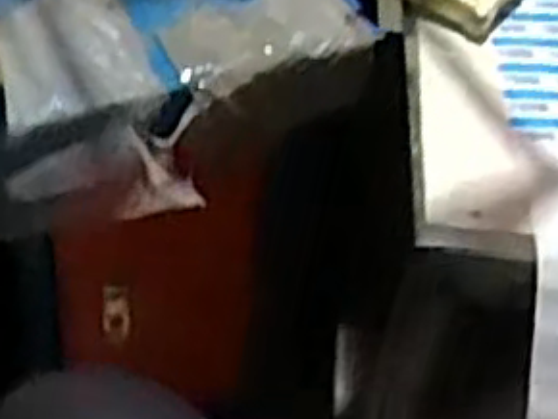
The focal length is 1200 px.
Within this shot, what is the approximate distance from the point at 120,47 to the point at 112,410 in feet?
1.04

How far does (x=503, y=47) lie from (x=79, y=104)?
11.21 inches

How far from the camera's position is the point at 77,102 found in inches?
30.83

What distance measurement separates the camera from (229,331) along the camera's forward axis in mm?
1146

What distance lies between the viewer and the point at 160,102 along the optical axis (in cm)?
79.8

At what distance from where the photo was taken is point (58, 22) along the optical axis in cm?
82.0

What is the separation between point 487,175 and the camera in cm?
73.7

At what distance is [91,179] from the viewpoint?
795 mm

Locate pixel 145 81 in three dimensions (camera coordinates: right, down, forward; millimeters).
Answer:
(-89, -85, 800)

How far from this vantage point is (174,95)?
2.624 feet

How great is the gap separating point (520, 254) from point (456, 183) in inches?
2.24

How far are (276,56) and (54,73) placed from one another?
0.15 meters

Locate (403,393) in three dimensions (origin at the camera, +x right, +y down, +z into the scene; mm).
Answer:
(83, 122, 801)

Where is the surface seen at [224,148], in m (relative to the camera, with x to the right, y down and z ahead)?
(-0.040, -0.044, 0.875)

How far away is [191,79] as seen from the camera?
0.80m

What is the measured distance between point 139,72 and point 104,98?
0.03 m

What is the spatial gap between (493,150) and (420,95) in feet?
0.20

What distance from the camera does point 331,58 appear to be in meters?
0.84
